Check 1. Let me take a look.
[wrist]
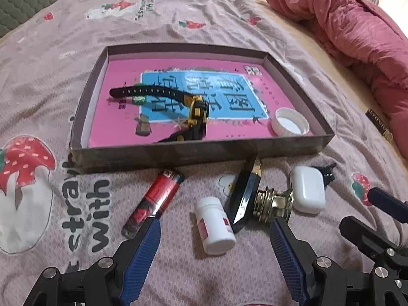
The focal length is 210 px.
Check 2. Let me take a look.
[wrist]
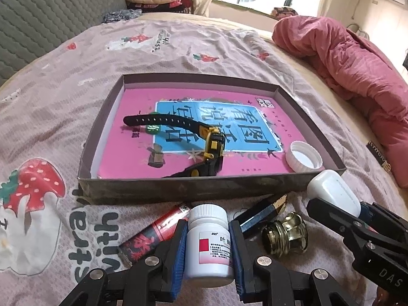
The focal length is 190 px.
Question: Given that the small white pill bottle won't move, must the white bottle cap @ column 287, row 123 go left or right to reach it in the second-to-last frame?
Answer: left

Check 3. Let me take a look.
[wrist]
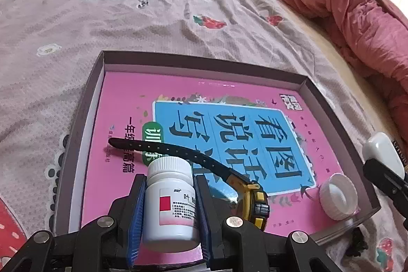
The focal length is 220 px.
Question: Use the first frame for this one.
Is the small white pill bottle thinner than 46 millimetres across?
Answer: Yes

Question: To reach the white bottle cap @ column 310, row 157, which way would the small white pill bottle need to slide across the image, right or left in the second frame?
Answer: right

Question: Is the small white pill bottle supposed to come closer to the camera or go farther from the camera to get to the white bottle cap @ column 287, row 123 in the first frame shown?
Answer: farther

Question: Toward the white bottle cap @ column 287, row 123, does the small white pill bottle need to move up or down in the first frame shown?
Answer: up

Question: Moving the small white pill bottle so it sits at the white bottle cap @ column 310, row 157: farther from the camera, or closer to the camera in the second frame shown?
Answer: farther

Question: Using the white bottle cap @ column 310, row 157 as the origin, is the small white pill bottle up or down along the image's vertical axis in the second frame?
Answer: down

